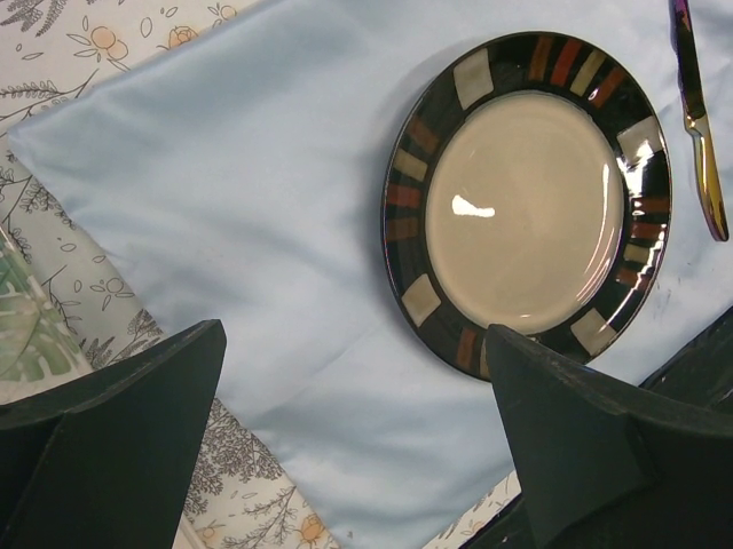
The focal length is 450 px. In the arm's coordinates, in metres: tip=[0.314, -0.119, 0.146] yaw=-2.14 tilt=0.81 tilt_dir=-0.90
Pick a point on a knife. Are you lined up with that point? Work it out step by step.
Knife: at (696, 113)
Going straight down, the gripper lands at: (287, 284)
Offset right in the image ~ 0.320 m
Offset up in the image ~ 0.122 m
Image right, in the arm's axes = (cos(yaw), sin(yaw)) = (cos(-2.14), sin(-2.14)) = (-0.539, -0.842)
Image up, in the arm's axes = (-sin(yaw), cos(yaw)) = (0.842, -0.539)
Move = offset right * image right + offset up * image up = 0.320 * (-0.539, -0.842) + 0.122 * (0.842, -0.539) = (-0.070, -0.335) m
Goal = tip + move = (0.314, -0.119) + (-0.070, -0.335) = (0.244, -0.454) m
Distance to move = sqrt((-0.070)**2 + (-0.335)**2) = 0.342 m
Lined up (within 0.02 m)? 0.342 >= 0.02, so no
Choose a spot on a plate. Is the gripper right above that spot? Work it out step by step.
Plate: at (528, 206)
Going straight down, the gripper lands at: (287, 284)
Offset right in the image ~ 0.160 m
Offset up in the image ~ 0.048 m
Image right, in the arm's axes = (cos(yaw), sin(yaw)) = (cos(-2.14), sin(-2.14)) = (-0.539, -0.842)
Image up, in the arm's axes = (-sin(yaw), cos(yaw)) = (0.842, -0.539)
Move = offset right * image right + offset up * image up = 0.160 * (-0.539, -0.842) + 0.048 * (0.842, -0.539) = (-0.046, -0.161) m
Goal = tip + move = (0.314, -0.119) + (-0.046, -0.161) = (0.268, -0.280) m
Distance to move = sqrt((-0.046)**2 + (-0.161)**2) = 0.167 m
Lined up (within 0.02 m)? 0.167 >= 0.02, so no
